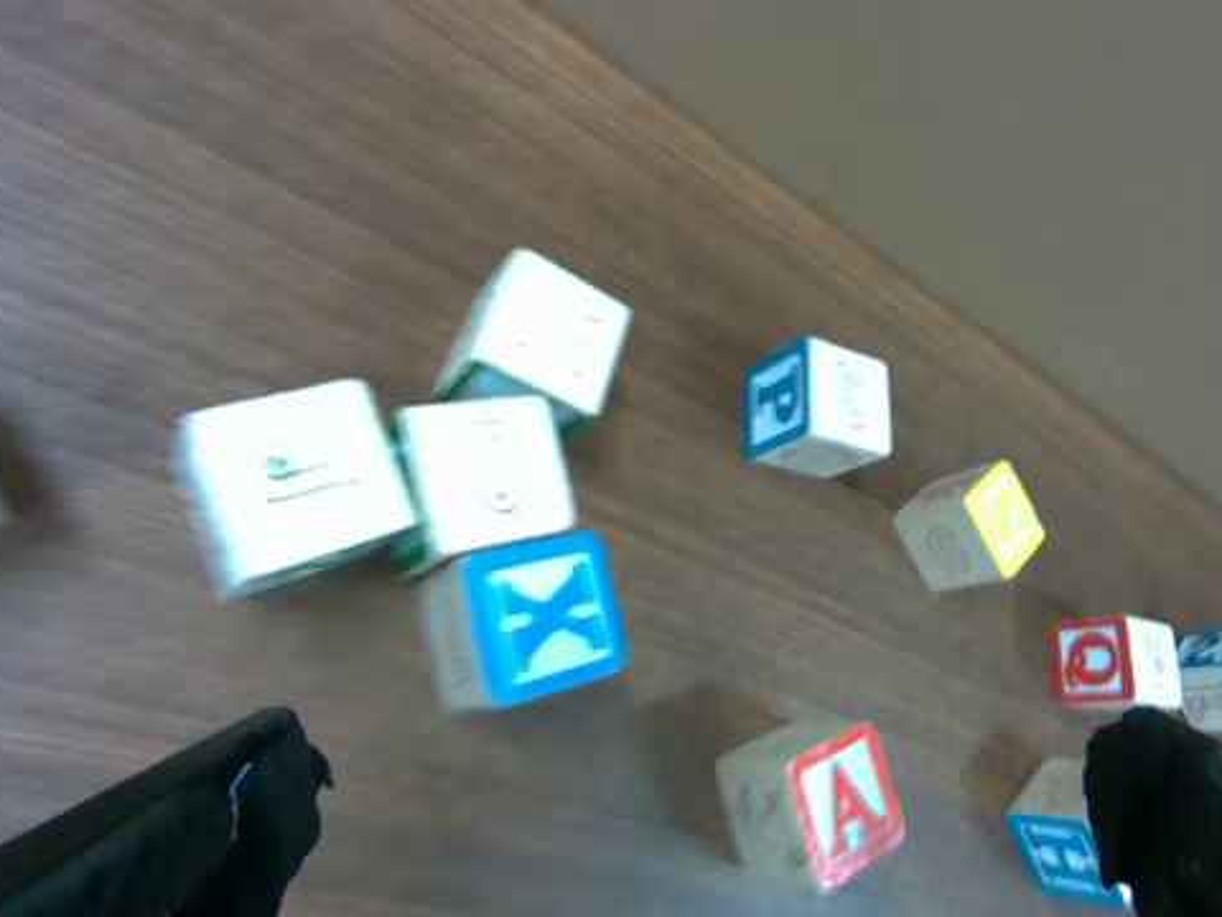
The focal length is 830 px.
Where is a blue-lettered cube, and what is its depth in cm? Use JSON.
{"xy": [520, 602], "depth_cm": 16.2}
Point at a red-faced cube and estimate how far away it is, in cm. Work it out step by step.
Location: (1113, 650)
Edge pixels: (1055, 662), (1177, 662)
Span in the image = 1177 − 1055 = 122 px
Real span ≈ 4.1 cm
Distance = focal length × real span / span in the image = 830 × 4.1 / 122 = 27.9 cm
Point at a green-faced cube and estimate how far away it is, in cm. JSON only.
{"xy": [543, 332], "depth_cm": 18.3}
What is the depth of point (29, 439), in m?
0.150
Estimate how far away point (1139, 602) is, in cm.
35.0
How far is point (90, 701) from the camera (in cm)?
14.5
